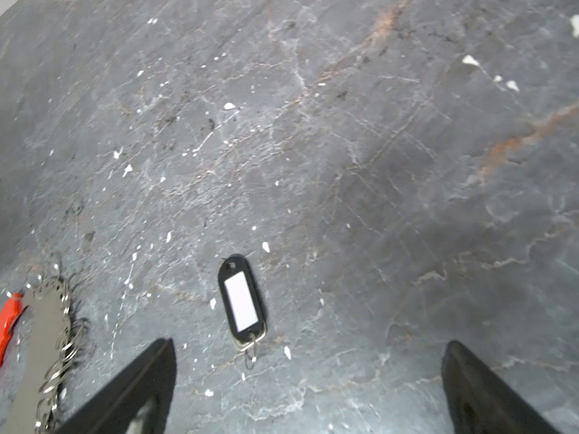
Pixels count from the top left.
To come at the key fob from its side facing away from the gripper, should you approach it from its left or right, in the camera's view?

Left

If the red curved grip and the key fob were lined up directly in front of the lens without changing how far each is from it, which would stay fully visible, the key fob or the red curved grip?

The key fob

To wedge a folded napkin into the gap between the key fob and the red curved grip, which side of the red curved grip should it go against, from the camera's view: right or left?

Right

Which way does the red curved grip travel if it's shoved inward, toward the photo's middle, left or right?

Right

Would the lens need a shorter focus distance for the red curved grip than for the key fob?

No

